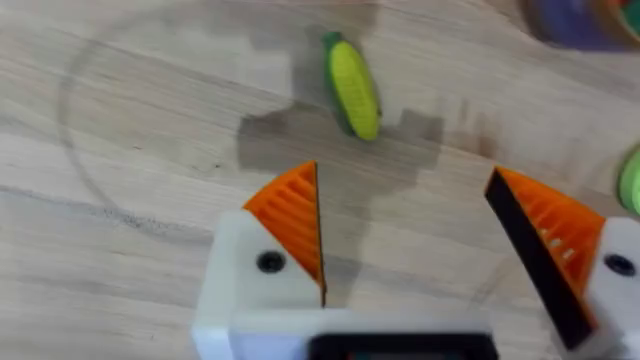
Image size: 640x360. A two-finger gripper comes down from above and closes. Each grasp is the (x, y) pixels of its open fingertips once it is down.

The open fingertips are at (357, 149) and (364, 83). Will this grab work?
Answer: No

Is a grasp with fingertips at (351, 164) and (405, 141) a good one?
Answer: No

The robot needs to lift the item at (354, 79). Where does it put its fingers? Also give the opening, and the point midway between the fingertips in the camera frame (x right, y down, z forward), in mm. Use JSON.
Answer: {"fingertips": [[323, 102], [378, 75]], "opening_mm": 54, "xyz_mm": [30, -83, 319]}

